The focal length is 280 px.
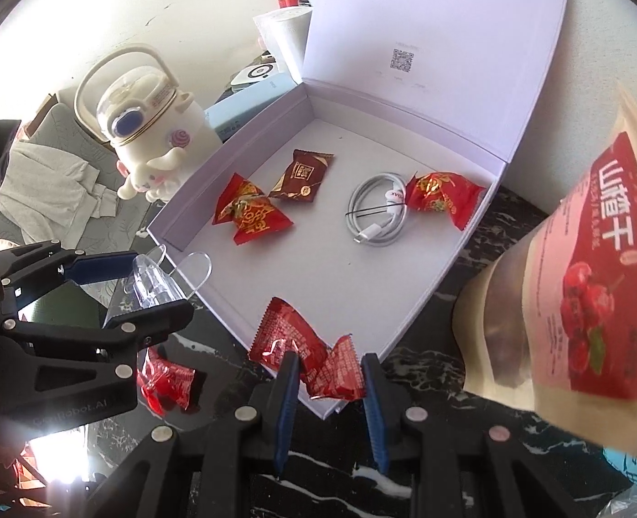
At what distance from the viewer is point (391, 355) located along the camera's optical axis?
0.188 metres

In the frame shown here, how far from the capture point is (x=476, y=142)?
0.580 feet

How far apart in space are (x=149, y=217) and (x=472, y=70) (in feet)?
1.216

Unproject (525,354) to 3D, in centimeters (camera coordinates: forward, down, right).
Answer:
(9.6, 4.1, 9.4)

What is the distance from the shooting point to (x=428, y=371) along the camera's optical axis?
177mm

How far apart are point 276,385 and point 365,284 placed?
0.437 feet

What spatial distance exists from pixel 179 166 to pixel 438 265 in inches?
9.12

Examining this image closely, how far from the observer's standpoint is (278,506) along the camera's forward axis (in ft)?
0.508

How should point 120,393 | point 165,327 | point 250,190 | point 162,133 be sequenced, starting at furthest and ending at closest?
point 250,190
point 162,133
point 165,327
point 120,393

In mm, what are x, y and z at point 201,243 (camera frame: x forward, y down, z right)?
(262, -17, -116)

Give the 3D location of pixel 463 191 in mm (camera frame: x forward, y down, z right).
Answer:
(191, -54, 110)

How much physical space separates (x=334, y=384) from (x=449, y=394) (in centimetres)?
11.7

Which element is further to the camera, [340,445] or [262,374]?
[262,374]

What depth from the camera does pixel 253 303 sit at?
225mm

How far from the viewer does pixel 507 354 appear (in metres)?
0.112

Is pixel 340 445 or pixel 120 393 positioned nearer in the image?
pixel 120 393

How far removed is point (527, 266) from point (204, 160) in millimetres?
270

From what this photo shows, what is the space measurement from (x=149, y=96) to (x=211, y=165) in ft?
0.301

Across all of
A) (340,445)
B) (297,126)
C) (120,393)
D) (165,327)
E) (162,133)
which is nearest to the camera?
(120,393)

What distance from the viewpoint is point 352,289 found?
0.691 feet

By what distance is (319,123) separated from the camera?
293 millimetres

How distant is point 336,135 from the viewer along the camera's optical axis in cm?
28.0
